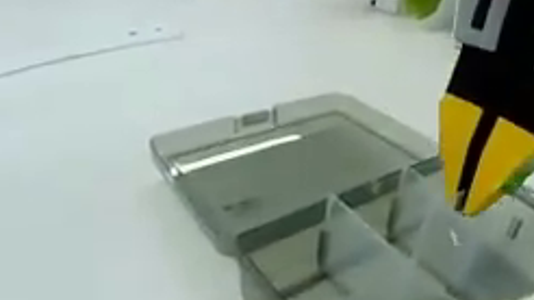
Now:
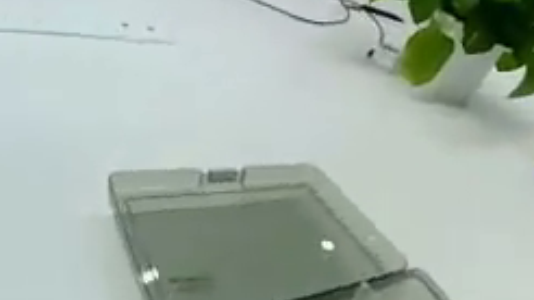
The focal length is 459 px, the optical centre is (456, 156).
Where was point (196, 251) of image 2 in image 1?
[244, 179]
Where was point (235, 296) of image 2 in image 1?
[287, 205]
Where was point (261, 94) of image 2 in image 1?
[278, 55]
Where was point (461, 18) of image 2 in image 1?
out of view
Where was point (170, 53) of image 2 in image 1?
[183, 43]
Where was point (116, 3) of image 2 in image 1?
[120, 19]
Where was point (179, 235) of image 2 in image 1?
[225, 170]
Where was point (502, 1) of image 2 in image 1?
out of view
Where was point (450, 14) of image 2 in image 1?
out of view
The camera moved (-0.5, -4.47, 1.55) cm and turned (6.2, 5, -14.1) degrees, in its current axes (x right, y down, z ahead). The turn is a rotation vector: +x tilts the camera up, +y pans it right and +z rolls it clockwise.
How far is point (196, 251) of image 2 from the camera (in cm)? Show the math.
Same point in image 1: (244, 179)
Lens distortion: too large to triangulate
Depth by eye ≈ 21.3 cm
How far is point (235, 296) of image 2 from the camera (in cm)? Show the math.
Same point in image 1: (287, 205)
Lens distortion: too large to triangulate
Depth by eye ≈ 20.2 cm
